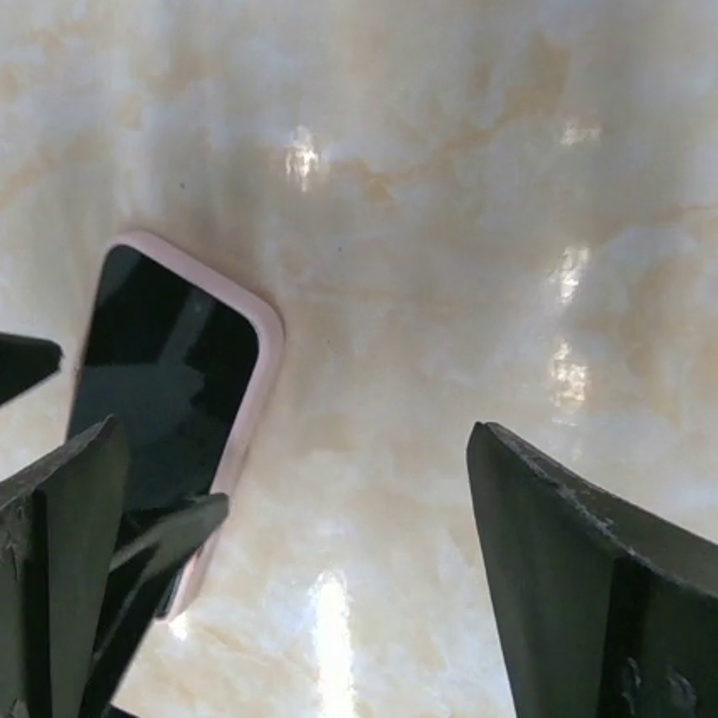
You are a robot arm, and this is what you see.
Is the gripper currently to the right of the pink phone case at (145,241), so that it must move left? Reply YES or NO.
YES
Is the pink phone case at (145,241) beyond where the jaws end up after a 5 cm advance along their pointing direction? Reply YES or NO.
YES
